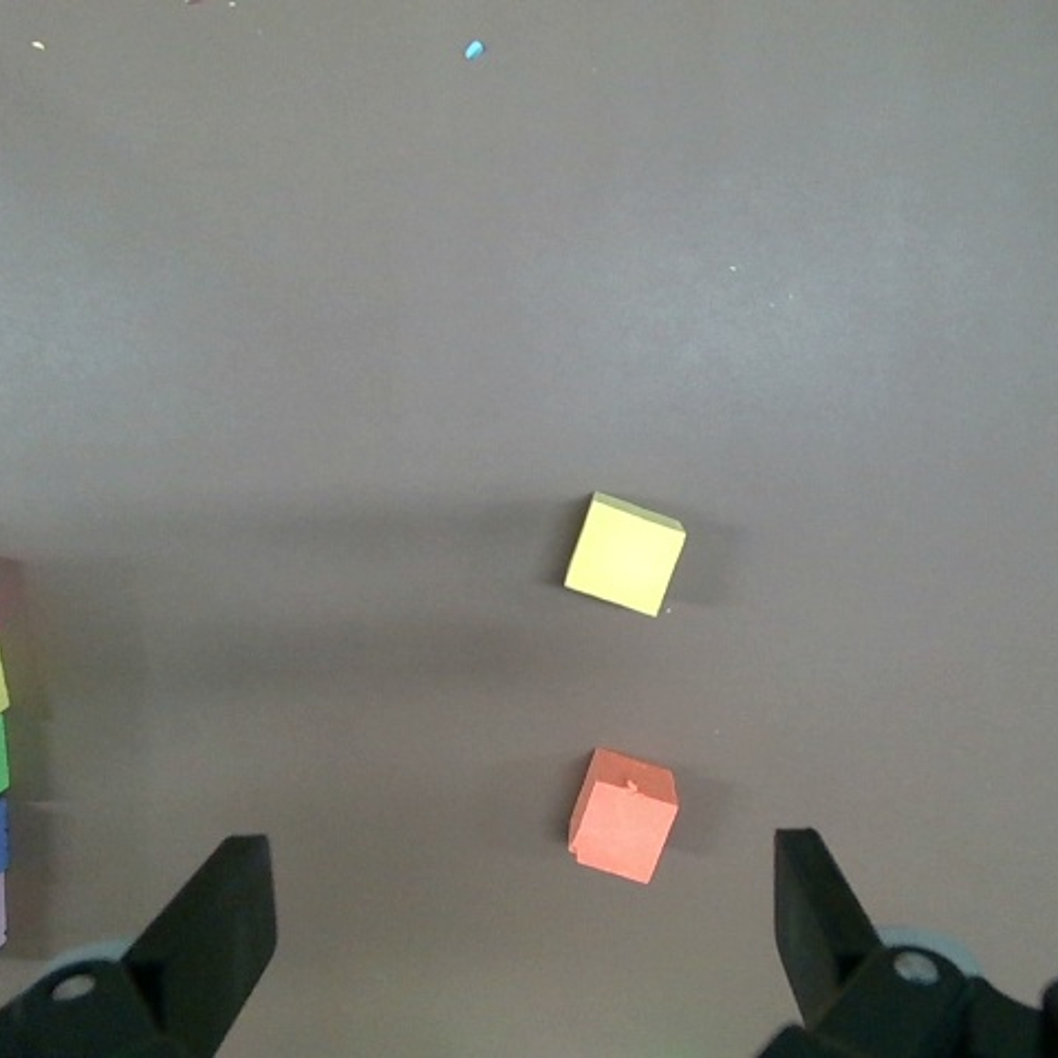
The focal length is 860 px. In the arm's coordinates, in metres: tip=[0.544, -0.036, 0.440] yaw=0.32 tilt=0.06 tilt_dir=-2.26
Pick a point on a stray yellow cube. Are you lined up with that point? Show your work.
Stray yellow cube: at (629, 545)
Where the gripper would land: (589, 537)
Offset right in the picture ≈ 0.025 m
Offset up in the picture ≈ -0.005 m
Picture right, in the arm's axes = (cos(yaw), sin(yaw)) = (cos(0.32), sin(0.32)) = (0.949, 0.315)
Picture up, in the arm's axes = (-sin(yaw), cos(yaw)) = (-0.315, 0.949)
Move = offset right × picture right + offset up × picture up = 0.025 × (0.949, 0.315) + (-0.005) × (-0.315, 0.949) = (0.025, 0.003) m
New position = tip + move = (0.544, -0.036) + (0.025, 0.003) = (0.569, -0.033) m
Distance to move = √(0.025² + 0.003²) = 0.025 m
Lined up (within 0.02 m)? 0.025 ≥ 0.02, so no
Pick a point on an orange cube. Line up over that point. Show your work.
Orange cube: at (624, 814)
Where the gripper would land: (589, 537)
Offset right in the picture ≈ 0.021 m
Offset up in the picture ≈ -0.188 m
Picture right, in the arm's axes = (cos(yaw), sin(yaw)) = (cos(0.32), sin(0.32)) = (0.949, 0.315)
Picture up, in the arm's axes = (-sin(yaw), cos(yaw)) = (-0.315, 0.949)
Move = offset right × picture right + offset up × picture up = 0.021 × (0.949, 0.315) + (-0.188) × (-0.315, 0.949) = (0.079, -0.172) m
New position = tip + move = (0.544, -0.036) + (0.079, -0.172) = (0.623, -0.208) m
Distance to move = √(0.079² + (-0.172)²) = 0.189 m
Lined up already (within 0.02 m)? 0.189 ≥ 0.02, so no
